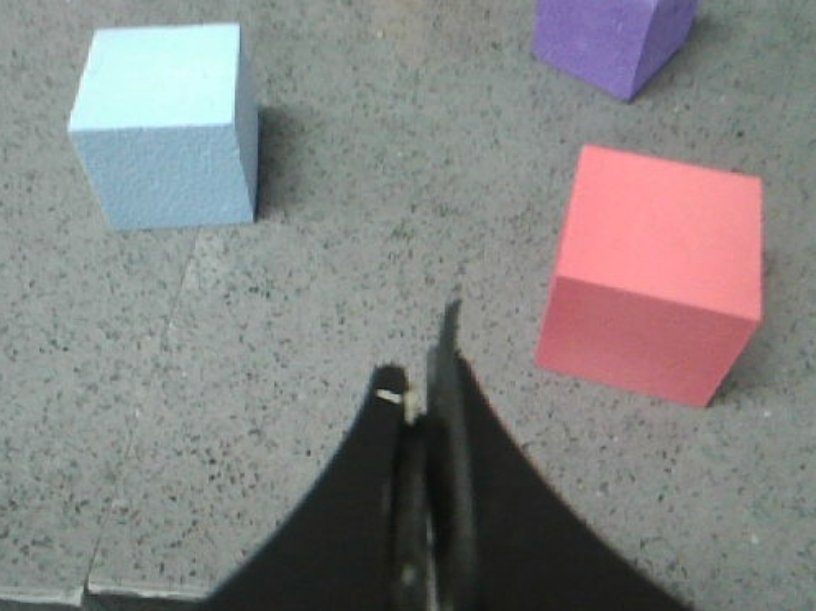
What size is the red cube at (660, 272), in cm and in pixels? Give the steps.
Real size ≈ 8.1 cm
Opposite edges: (637, 391), (683, 163)
Size in the image = sqrt((683 - 637)^2 + (391 - 163)^2) = 233 px
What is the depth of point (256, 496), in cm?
26.6
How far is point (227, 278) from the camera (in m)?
0.323
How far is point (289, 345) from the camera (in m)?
0.302
